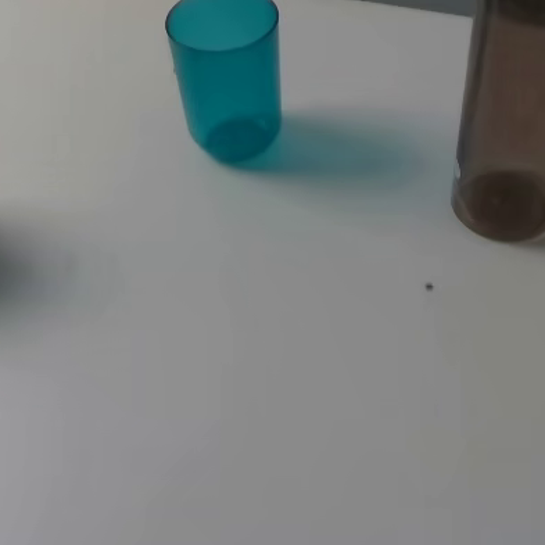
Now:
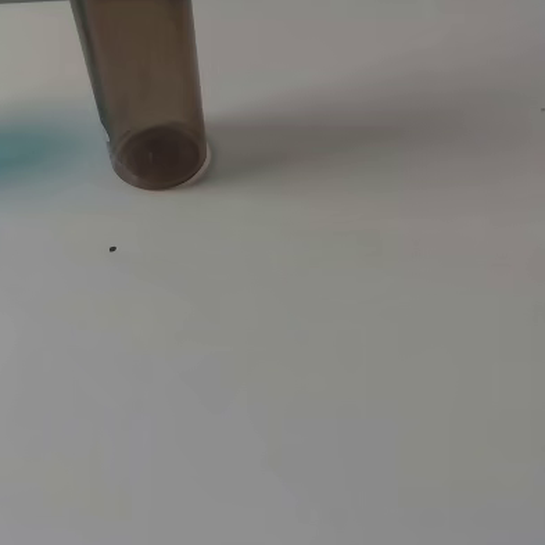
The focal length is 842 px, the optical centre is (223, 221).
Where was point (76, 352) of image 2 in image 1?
[369, 382]
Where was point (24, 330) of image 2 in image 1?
[324, 341]
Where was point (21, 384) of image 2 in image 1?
[309, 394]
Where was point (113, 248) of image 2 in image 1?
[427, 287]
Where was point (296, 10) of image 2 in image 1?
out of view
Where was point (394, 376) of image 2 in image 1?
out of view
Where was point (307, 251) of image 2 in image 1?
out of view
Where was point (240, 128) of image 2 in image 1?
out of view
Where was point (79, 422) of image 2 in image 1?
[356, 454]
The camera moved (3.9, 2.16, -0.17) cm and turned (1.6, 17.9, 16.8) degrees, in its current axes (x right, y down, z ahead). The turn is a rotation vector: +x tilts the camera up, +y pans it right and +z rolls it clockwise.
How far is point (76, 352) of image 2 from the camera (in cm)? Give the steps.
Match in image 1: (369, 382)
Lens distortion: small
Corrected for the turn = (369, 382) rotated by (-1.6, -17.9, -16.8) degrees = (151, 394)
Disparity in x = 151 - 76 = 75 px
Pixels from centre = 151 - 223 = -72 px
Depth = (focal length · move right - pixels from centre · move ahead) / disparity = (842 · 3.9 - (-72) · (-0.17)) / 75 = (3283.8 - 12.24) / 75 = 3271.56 / 75 = 43.6 cm
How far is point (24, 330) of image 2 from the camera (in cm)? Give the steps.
Match in image 1: (324, 341)
Lens distortion: small
Corrected for the turn = (324, 341) rotated by (-1.6, -17.9, -16.8) degrees = (97, 370)
Disparity in x = 97 - 24 = 73 px
Pixels from centre = 97 - 223 = -126 px
Depth = (focal length · move right - pixels from centre · move ahead) / disparity = (842 · 3.9 - (-126) · (-0.17)) / 73 = (3283.8 - 21.42) / 73 = 3262.38 / 73 = 44.7 cm
